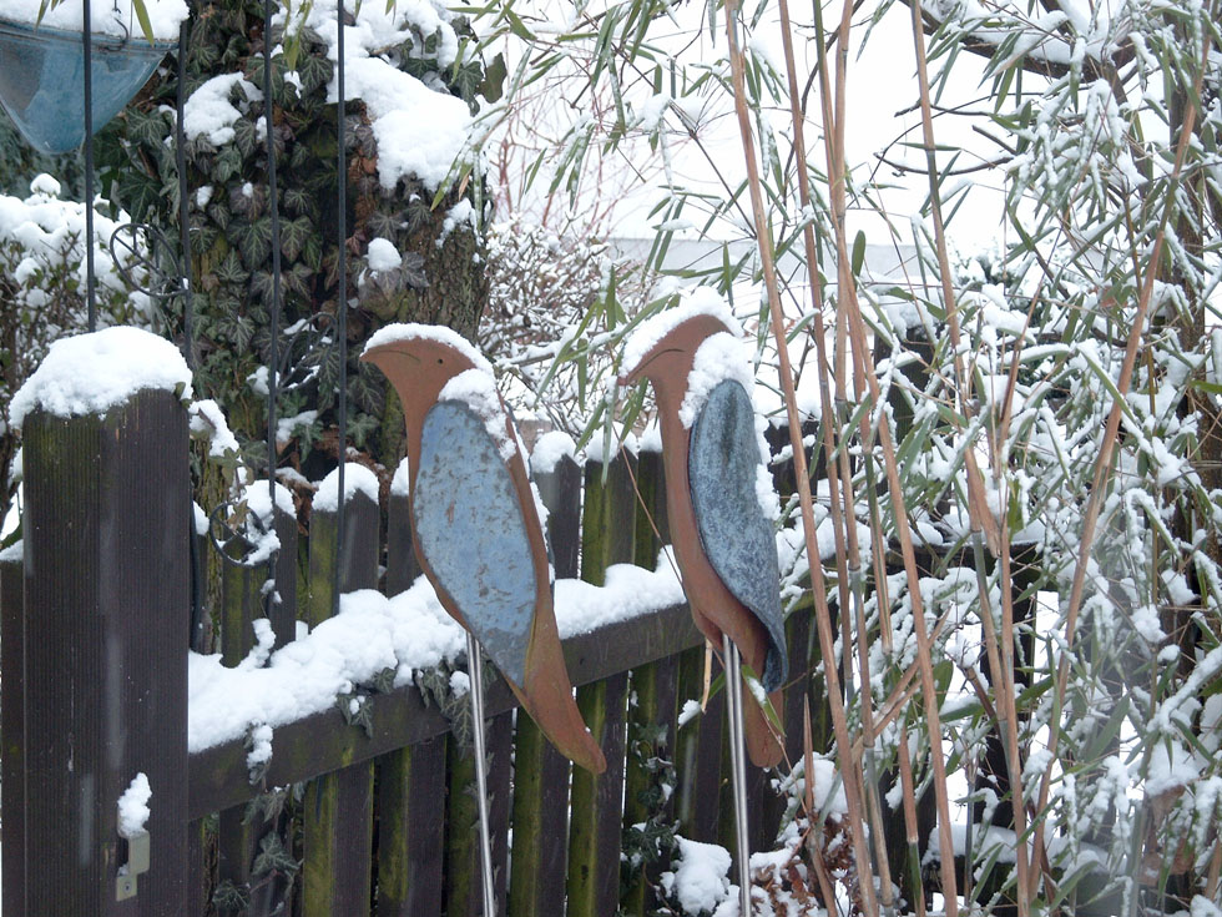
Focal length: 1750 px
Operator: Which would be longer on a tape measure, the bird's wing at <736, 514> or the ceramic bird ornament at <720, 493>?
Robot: ceramic bird ornament
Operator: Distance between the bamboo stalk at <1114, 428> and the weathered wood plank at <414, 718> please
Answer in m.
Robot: 0.6
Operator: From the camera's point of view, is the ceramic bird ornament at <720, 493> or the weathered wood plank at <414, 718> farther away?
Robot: weathered wood plank
